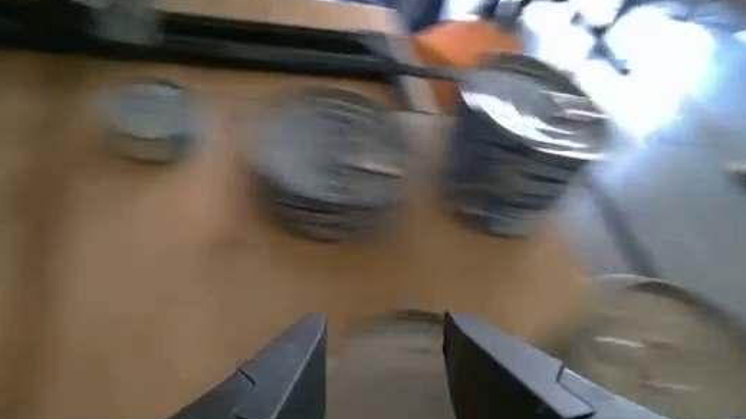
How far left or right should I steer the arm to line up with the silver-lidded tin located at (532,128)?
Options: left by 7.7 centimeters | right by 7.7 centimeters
right by 7.7 centimeters

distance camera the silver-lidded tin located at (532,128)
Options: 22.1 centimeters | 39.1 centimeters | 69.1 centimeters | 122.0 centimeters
22.1 centimeters

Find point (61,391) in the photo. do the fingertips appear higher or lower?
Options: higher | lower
higher

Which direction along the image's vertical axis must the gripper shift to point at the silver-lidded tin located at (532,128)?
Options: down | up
up

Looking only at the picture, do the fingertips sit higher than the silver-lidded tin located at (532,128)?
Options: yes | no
no

